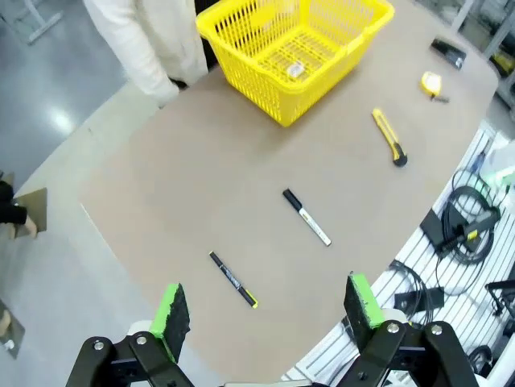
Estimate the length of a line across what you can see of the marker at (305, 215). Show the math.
Real size: about 13.6 cm
Opposite edges: (285, 190), (329, 244)
Size in the image = sqrt((329 - 285)^2 + (244 - 190)^2) = 70 px
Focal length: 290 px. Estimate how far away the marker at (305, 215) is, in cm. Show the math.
Depth = focal length * real size / size in the image = 290 * 13.6 / 70 = 56.3 cm
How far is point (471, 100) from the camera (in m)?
0.643
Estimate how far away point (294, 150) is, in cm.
60.4
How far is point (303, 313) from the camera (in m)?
0.511
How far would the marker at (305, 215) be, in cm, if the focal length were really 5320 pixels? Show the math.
Depth = focal length * real size / size in the image = 5320 * 13.6 / 70 = 1033.6 cm
